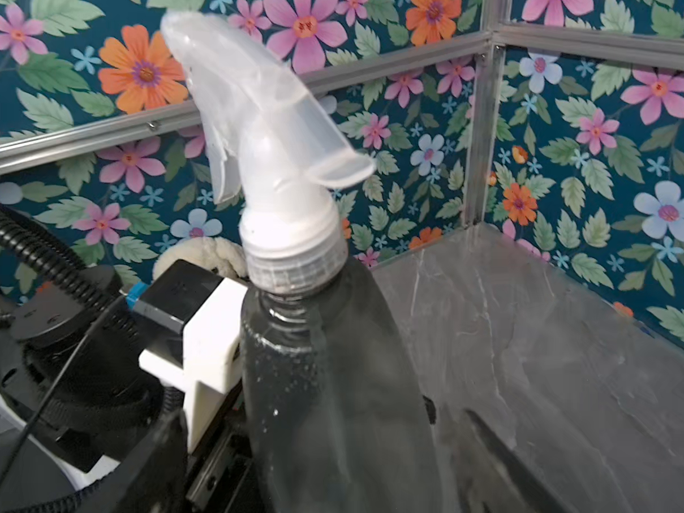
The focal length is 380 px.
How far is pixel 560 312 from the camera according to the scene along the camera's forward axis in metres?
0.716

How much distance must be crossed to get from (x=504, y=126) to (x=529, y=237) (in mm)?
224

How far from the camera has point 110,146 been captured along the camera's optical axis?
51.5 centimetres

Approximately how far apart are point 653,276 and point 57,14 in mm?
924

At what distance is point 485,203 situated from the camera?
0.928m

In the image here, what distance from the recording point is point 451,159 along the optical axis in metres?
0.862

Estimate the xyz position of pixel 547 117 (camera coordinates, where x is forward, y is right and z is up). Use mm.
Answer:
(711, 371, 240)

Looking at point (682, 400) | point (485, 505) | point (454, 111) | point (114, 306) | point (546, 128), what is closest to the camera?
point (485, 505)

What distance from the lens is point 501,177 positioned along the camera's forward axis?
2.810ft

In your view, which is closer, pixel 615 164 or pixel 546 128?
pixel 615 164

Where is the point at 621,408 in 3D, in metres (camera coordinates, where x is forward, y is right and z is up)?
(0.584, 0.381, -0.192)

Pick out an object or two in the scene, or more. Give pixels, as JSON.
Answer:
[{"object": "ribbed collar", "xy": [294, 262]}]

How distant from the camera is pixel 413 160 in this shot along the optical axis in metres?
0.810

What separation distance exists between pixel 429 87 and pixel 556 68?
0.210 metres

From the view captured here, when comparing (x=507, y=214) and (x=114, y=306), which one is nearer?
(x=114, y=306)

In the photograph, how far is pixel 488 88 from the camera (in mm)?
775

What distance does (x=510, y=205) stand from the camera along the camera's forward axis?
0.864 m

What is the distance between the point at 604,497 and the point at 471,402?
164mm
